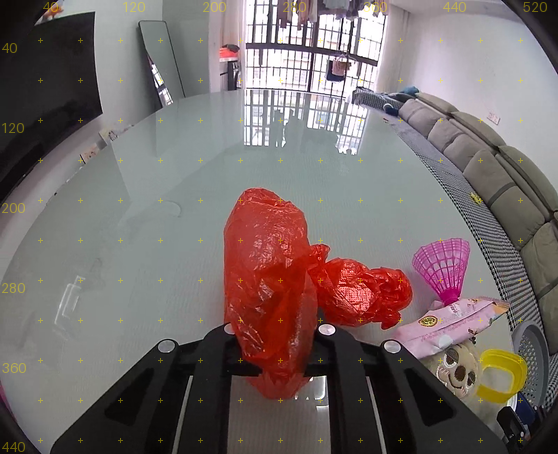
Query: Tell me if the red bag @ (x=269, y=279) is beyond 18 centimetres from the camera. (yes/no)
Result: No.
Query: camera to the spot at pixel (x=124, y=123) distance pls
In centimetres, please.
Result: Roughly 122.3 centimetres.
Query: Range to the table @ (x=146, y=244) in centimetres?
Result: Roughly 20.9 centimetres.
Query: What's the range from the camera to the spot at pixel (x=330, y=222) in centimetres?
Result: Roughly 25.4 centimetres.
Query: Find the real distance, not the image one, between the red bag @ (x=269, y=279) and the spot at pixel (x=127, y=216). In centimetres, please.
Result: Roughly 25.8 centimetres.
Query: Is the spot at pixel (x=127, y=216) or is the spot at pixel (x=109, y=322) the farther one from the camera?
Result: The spot at pixel (x=127, y=216).
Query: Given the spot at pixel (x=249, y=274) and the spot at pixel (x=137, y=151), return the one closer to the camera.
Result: The spot at pixel (x=249, y=274).
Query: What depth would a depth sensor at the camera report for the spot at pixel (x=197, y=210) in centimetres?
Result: Roughly 25.1 centimetres.
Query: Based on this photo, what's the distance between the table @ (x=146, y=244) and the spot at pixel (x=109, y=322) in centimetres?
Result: Roughly 9.8 centimetres.
